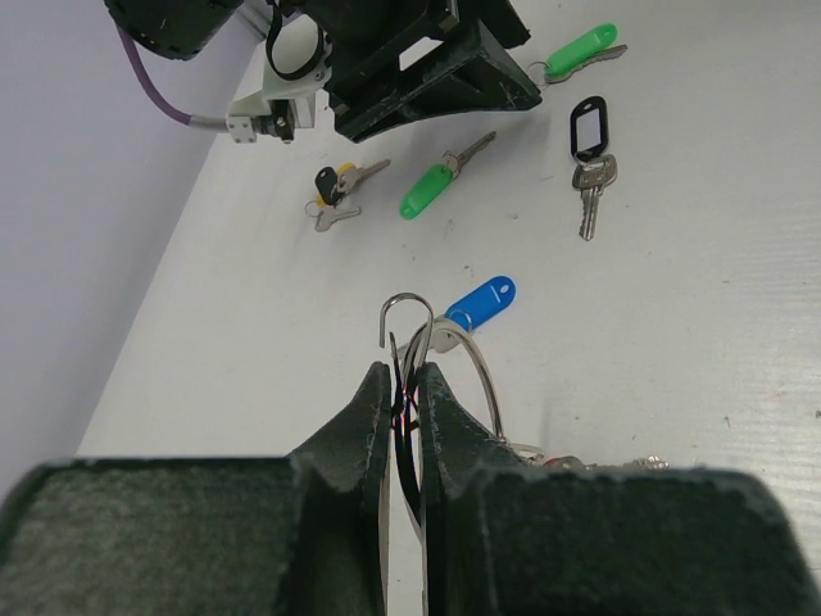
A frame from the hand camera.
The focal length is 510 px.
Question: With pixel x increasing to the right, is the image centre's x minus the black-tagged key at column 588, row 118's x-coordinate positive or negative?
Answer: negative

Question: If a tool sweeps the silver key at column 597, row 173 rightward in the camera image, does the silver key at column 597, row 173 get closer to the green-tagged key at column 440, row 173?
Answer: no

Question: From the camera's viewpoint, on which side of the green-tagged key at column 440, row 173 is the black-tagged key at column 588, row 118 located: left or right?
Answer: right

Question: When adding a border on one side to centre the silver key at column 597, row 173, which side is left without a border, right or left?
Answer: left

